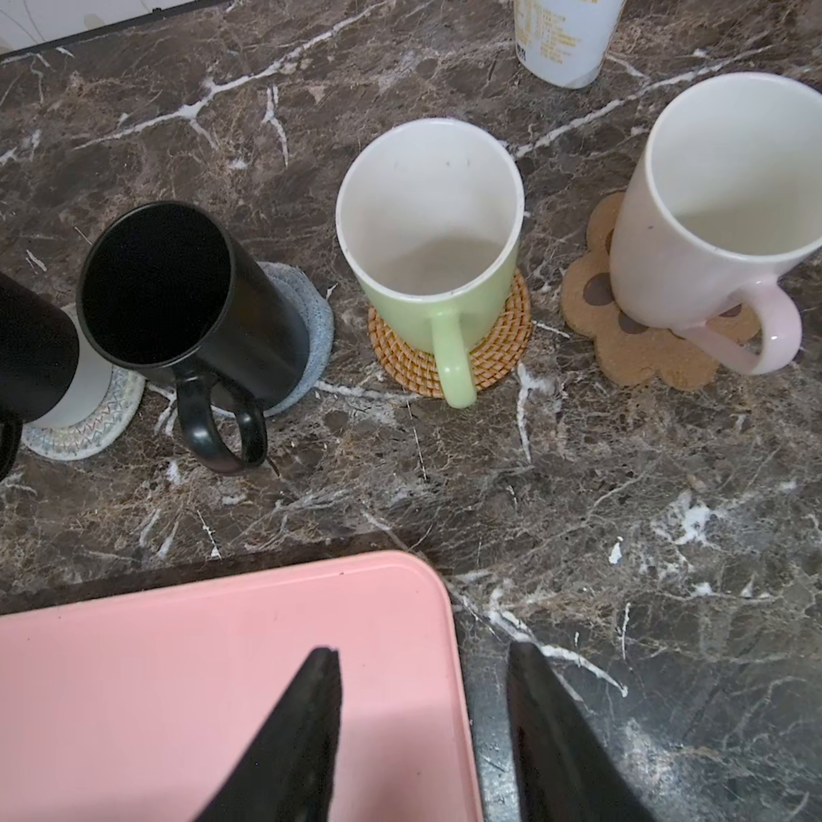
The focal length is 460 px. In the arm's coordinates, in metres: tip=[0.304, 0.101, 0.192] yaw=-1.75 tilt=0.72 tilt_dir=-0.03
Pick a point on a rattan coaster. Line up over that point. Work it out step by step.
Rattan coaster: pixel (501, 349)
Where the gripper would land: (467, 581)
Error right in the picture ≈ 0.024 m
Error up in the picture ≈ 0.131 m
Picture right, in the arm's axes = (cos(yaw), sin(yaw)) = (cos(-1.75), sin(-1.75)) = (-0.178, -0.984)
Picture up, in the arm's axes = (-sin(yaw), cos(yaw)) = (0.984, -0.178)
Move = error right × picture right + error up × picture up = 0.024 × (-0.178, -0.984) + 0.131 × (0.984, -0.178) = (0.125, -0.047) m
Goal = tip + move = (0.304, 0.101) + (0.125, -0.047) = (0.429, 0.054) m
Distance to move = √(0.125² + (-0.047)²) = 0.134 m
Lined up already (within 0.02 m)? 0.134 ≥ 0.02, so no
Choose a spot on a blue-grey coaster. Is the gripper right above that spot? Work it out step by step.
Blue-grey coaster: pixel (304, 298)
Where the gripper would land: (467, 581)
Error right in the picture ≈ -0.107 m
Error up in the picture ≈ 0.170 m
Picture right, in the arm's axes = (cos(yaw), sin(yaw)) = (cos(-1.75), sin(-1.75)) = (-0.178, -0.984)
Picture up, in the arm's axes = (-sin(yaw), cos(yaw)) = (0.984, -0.178)
Move = error right × picture right + error up × picture up = -0.107 × (-0.178, -0.984) + 0.170 × (0.984, -0.178) = (0.186, 0.075) m
Goal = tip + move = (0.304, 0.101) + (0.186, 0.075) = (0.490, 0.176) m
Distance to move = √(0.186² + 0.075²) = 0.201 m
Lined up (within 0.02 m)? 0.201 ≥ 0.02, so no
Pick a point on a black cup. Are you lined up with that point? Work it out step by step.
Black cup: pixel (185, 315)
Where the gripper would land: (467, 581)
Error right in the picture ≈ -0.171 m
Error up in the picture ≈ 0.149 m
Picture right, in the arm's axes = (cos(yaw), sin(yaw)) = (cos(-1.75), sin(-1.75)) = (-0.178, -0.984)
Picture up, in the arm's axes = (-sin(yaw), cos(yaw)) = (0.984, -0.178)
Move = error right × picture right + error up × picture up = -0.171 × (-0.178, -0.984) + 0.149 × (0.984, -0.178) = (0.177, 0.142) m
Goal = tip + move = (0.304, 0.101) + (0.177, 0.142) = (0.481, 0.243) m
Distance to move = √(0.177² + 0.142²) = 0.227 m
Lined up (within 0.02 m)? 0.227 ≥ 0.02, so no
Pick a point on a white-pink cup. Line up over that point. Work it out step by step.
White-pink cup: pixel (747, 178)
Where the gripper would land: (467, 581)
Error right in the picture ≈ 0.144 m
Error up in the picture ≈ 0.184 m
Picture right, in the arm's axes = (cos(yaw), sin(yaw)) = (cos(-1.75), sin(-1.75)) = (-0.178, -0.984)
Picture up, in the arm's axes = (-sin(yaw), cos(yaw)) = (0.984, -0.178)
Move = error right × picture right + error up × picture up = 0.144 × (-0.178, -0.984) + 0.184 × (0.984, -0.178) = (0.155, -0.174) m
Goal = tip + move = (0.304, 0.101) + (0.155, -0.174) = (0.459, -0.073) m
Distance to move = √(0.155² + (-0.174)²) = 0.233 m
Lined up already (within 0.02 m)? 0.233 ≥ 0.02, so no
